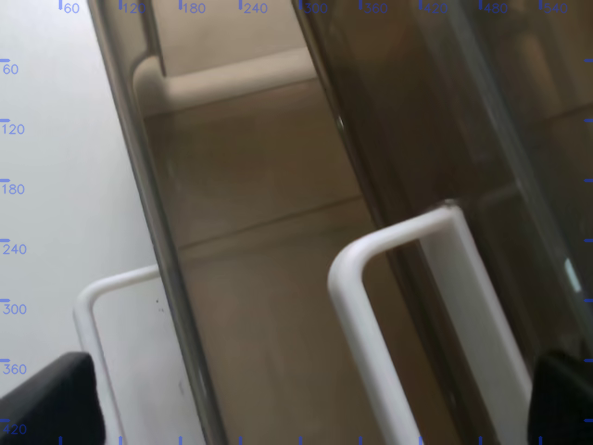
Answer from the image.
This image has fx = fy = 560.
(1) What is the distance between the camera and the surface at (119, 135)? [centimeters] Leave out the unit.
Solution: 28.5
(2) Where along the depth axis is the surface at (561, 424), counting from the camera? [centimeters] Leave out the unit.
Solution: 10.9
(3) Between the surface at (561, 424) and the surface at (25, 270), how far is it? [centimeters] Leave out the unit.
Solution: 24.3
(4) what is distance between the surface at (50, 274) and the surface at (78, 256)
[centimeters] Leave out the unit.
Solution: 1.5
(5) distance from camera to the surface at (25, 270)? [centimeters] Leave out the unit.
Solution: 27.1
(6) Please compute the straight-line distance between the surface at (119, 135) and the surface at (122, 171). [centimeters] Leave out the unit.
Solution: 1.8
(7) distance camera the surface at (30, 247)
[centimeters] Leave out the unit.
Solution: 27.3
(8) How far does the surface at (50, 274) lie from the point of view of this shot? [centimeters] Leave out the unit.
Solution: 27.3
